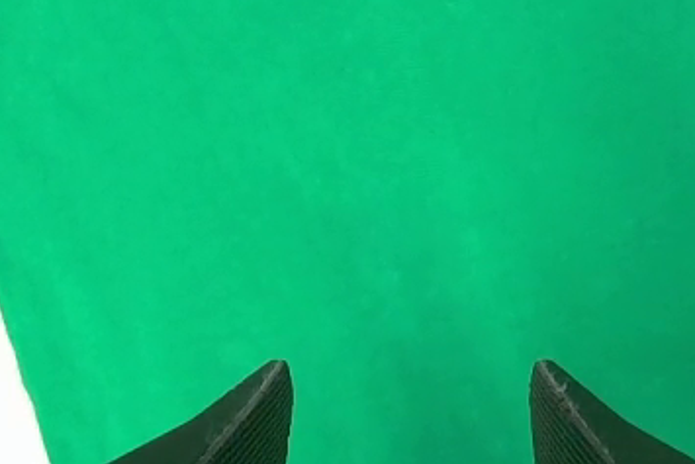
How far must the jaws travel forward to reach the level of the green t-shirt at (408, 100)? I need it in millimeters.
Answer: 113
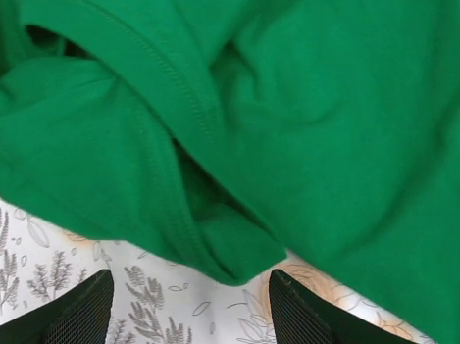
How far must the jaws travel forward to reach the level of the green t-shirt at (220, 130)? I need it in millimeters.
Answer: 79
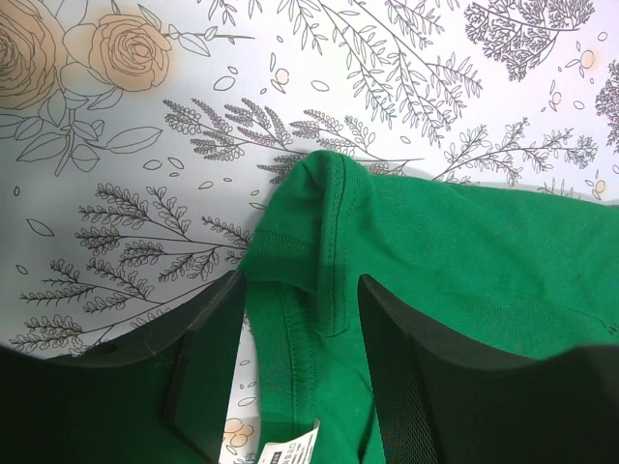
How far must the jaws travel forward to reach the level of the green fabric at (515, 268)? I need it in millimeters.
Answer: 33
